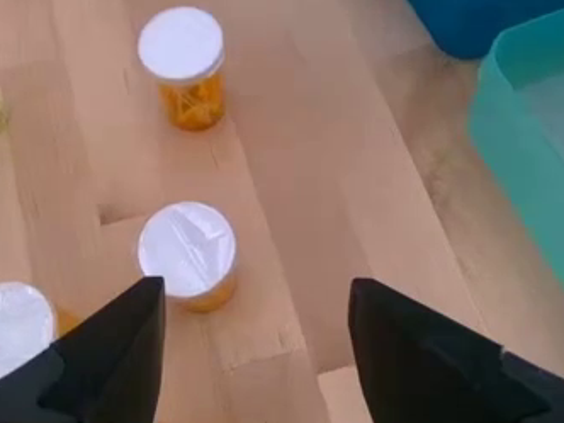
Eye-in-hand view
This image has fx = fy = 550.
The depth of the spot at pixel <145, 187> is 13.0 inches.
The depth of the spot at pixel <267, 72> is 14.1 inches.
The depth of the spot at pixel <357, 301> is 4.1 inches.
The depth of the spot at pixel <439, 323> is 3.5 inches.
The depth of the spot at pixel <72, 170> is 13.1 inches.
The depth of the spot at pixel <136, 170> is 13.1 inches.
